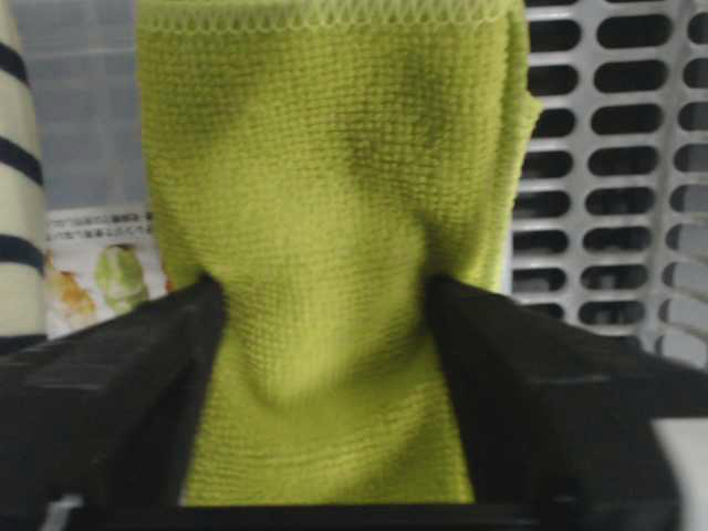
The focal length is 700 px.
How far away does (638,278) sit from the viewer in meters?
0.273

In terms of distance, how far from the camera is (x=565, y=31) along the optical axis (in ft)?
0.795

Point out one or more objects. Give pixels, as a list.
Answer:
- yellow cloth (322, 267)

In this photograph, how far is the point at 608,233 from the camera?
0.883ft

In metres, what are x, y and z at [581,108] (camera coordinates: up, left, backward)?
(0.053, -0.084, -0.245)

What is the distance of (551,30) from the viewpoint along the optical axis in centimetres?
24.3

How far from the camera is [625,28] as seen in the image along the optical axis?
0.241 metres

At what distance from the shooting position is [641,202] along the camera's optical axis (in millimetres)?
262

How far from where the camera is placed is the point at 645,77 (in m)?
0.246

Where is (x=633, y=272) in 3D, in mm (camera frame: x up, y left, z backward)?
(-5, -114, -273)

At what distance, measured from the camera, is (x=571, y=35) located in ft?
0.795
